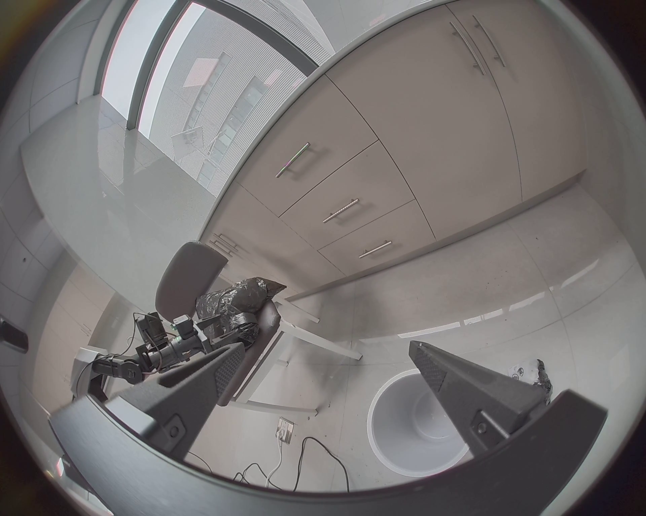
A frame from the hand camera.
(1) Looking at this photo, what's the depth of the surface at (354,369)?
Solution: It's 650 millimetres away.
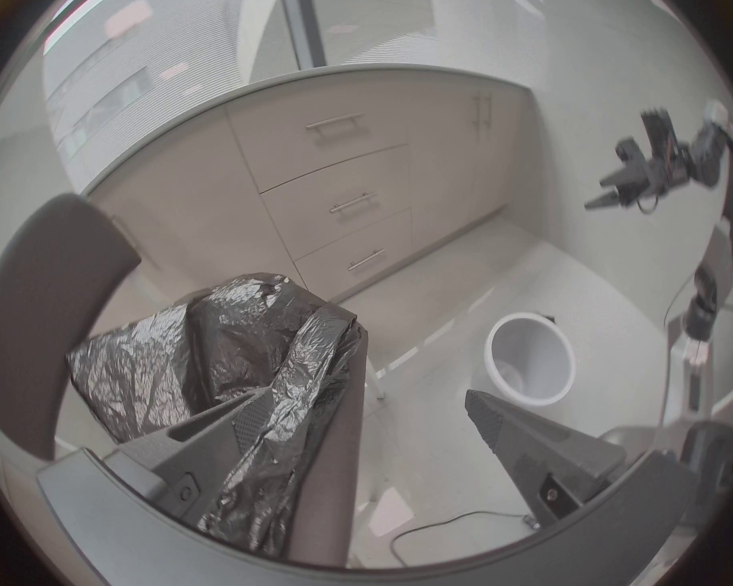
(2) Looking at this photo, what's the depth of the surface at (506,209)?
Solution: It's 1059 millimetres away.
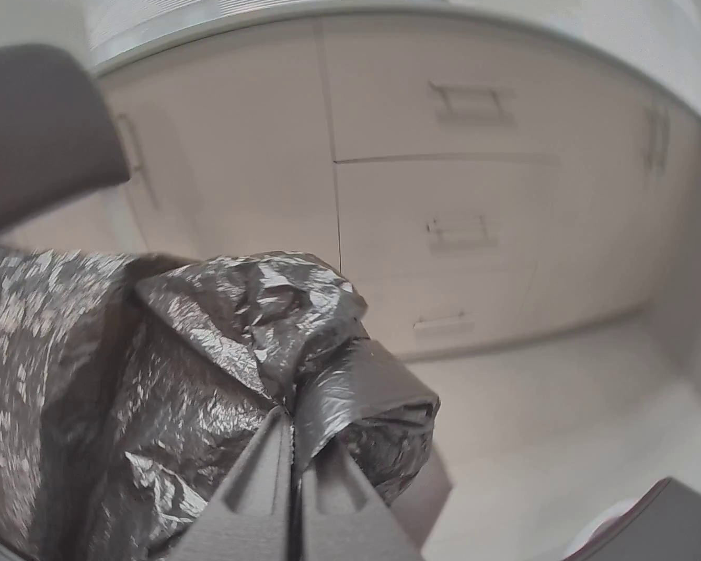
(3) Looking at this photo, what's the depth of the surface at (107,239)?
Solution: It's 398 millimetres away.
